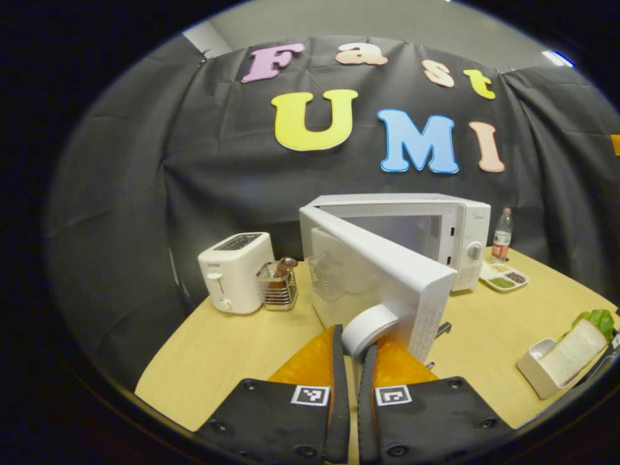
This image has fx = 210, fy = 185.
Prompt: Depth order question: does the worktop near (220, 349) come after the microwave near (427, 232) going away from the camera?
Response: no

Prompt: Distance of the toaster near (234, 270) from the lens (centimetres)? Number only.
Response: 46.4

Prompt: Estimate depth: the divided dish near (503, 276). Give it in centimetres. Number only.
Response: 43.9

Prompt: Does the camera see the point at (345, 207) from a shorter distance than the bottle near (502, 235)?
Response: yes

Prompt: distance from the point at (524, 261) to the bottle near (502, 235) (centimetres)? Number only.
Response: 22.6

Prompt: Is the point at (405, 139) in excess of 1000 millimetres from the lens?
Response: no

